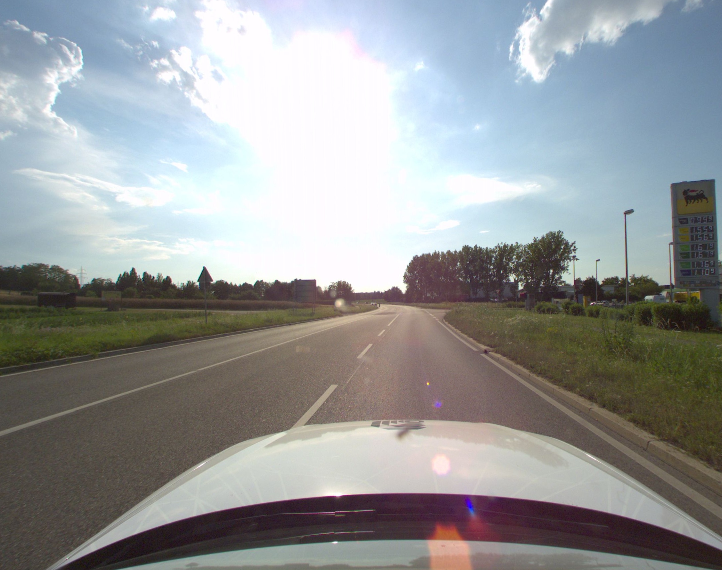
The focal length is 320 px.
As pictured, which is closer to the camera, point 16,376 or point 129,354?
point 16,376

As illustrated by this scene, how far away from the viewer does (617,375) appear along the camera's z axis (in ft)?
16.2

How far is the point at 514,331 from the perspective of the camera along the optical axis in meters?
11.2

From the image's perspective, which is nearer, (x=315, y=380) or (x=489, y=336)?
(x=315, y=380)

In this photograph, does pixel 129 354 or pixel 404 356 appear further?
pixel 129 354

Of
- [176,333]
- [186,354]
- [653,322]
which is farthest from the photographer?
[653,322]

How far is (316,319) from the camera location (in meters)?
30.3

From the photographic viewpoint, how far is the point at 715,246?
13.1 m

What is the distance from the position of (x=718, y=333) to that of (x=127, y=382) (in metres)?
19.5

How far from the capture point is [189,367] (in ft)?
27.0

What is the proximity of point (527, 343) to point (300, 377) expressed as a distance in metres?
6.29

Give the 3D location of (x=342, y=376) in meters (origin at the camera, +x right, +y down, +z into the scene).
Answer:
(-0.36, 1.88, 6.68)

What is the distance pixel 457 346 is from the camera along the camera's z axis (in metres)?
10.7

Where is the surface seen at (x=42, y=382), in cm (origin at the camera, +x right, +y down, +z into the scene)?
(-631, 194, 709)

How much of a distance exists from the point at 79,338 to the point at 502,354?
12.3 metres

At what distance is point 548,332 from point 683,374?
172 inches

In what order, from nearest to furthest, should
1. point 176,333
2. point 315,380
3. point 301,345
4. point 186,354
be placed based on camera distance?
point 315,380, point 186,354, point 301,345, point 176,333

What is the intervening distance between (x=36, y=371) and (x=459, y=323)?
610 inches

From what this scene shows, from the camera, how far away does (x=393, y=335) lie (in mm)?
14524

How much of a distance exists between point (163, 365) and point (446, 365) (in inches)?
277

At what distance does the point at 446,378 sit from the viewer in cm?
627

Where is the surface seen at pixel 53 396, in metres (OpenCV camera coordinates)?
(-5.08, 1.85, 5.88)

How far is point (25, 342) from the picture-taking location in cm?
893
